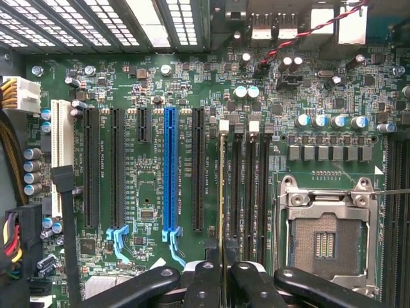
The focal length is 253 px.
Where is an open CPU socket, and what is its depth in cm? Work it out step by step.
Pixel: (323, 240)
Opposite edges: (280, 235), (376, 235)
Size in the image = 376 - 280 = 96 px
True size ≈ 7.2 cm
Distance = focal length × true size / size in the image = 253 × 7.2 / 96 = 19.0 cm
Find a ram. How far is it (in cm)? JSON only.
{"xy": [221, 192], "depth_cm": 18.4}
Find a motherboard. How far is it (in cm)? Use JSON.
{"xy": [148, 83], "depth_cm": 19.1}
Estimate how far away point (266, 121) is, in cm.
18.8
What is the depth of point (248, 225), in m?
0.189
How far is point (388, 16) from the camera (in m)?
0.167
